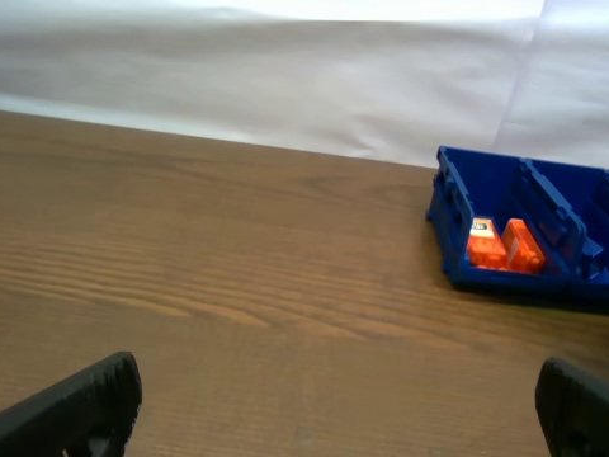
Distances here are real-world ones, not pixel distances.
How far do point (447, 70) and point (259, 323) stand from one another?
15.69 inches

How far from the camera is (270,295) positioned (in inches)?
13.88

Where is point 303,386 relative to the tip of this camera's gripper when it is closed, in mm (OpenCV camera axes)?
(-6, 72, 185)

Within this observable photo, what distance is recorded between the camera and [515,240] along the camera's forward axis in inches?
14.65

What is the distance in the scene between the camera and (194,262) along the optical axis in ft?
1.251

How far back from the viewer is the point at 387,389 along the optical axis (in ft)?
0.926

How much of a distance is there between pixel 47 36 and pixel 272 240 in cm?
43.1

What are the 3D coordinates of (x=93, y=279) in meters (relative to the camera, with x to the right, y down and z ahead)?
(-0.176, 0.043, 0.353)

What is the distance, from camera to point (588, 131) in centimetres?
53.5

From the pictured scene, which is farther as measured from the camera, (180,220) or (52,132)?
(52,132)

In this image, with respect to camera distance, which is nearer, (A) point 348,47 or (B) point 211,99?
(A) point 348,47

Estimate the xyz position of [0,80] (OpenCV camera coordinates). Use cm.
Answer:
(-42.8, -20.9, 60.5)

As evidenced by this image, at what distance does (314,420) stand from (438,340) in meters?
0.122

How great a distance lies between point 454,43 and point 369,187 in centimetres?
20.5

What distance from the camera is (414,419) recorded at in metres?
0.265

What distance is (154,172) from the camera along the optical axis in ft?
1.688

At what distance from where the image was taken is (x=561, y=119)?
53.1 centimetres

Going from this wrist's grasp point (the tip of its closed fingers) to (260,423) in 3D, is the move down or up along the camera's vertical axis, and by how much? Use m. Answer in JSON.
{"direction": "down", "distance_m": 0.085}

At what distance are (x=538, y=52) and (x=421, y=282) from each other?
0.344 meters

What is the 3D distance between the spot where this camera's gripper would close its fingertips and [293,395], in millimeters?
194

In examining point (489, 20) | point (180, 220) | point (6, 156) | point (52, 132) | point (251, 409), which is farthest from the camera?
point (52, 132)

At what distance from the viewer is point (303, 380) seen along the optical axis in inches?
11.20

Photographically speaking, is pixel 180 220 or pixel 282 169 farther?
pixel 282 169

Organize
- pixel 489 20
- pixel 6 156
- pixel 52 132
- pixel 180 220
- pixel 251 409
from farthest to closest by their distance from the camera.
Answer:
pixel 52 132 → pixel 6 156 → pixel 489 20 → pixel 180 220 → pixel 251 409

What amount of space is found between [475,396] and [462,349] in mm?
42

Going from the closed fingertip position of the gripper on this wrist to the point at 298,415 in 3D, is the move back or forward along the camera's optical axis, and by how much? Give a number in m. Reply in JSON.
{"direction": "forward", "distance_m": 0.167}

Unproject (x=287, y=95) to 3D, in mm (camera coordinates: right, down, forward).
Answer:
(-22, -180, 561)
